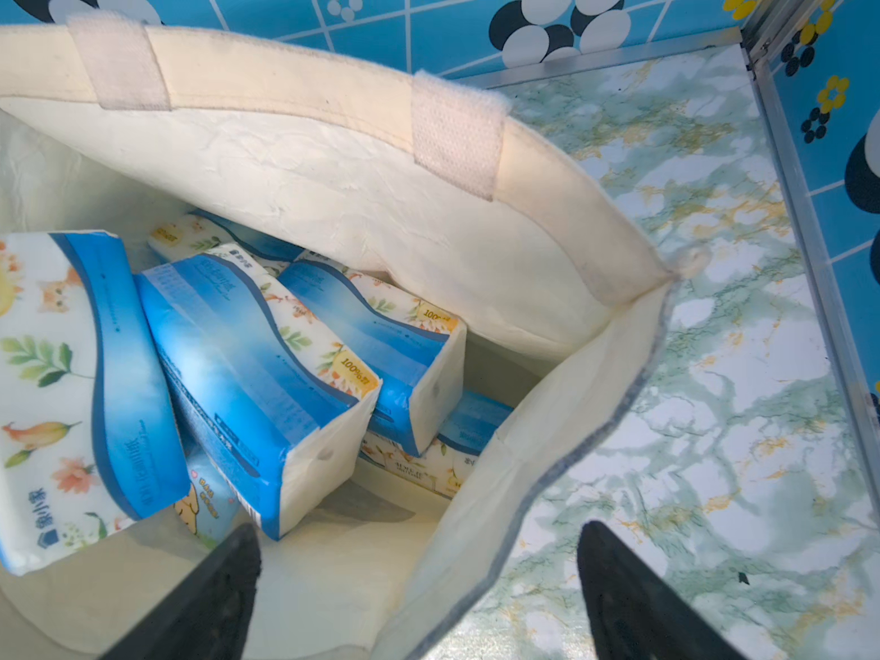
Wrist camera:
Prompt: Which border of the image, right or left, is farther from the orange cat?
Response: right

Prompt: Assuming x increases rightward, does the canvas bag near <105, 122> have a smaller x-coordinate than the image's centre pixel?
Response: yes

Prompt: Of the two upright gridlines in a rule-of-thirds overlay, which one, right or left, is more distant from the orange cat?
Response: right

